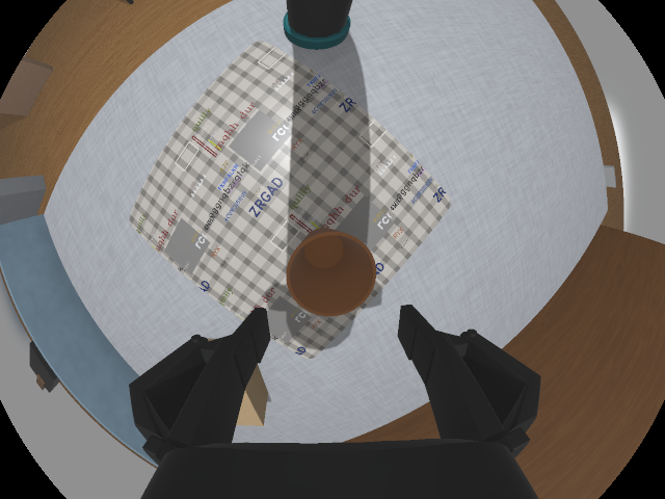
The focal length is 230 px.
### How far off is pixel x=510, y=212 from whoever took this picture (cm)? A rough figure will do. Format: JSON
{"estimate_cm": 31}

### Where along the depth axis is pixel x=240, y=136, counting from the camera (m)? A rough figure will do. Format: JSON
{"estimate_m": 0.24}

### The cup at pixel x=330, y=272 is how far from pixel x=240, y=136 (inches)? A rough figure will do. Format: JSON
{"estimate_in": 8}

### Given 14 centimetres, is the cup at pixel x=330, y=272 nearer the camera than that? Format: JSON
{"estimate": false}

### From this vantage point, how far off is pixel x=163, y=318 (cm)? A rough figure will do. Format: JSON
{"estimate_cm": 29}

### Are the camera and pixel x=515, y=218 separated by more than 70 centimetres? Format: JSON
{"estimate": false}

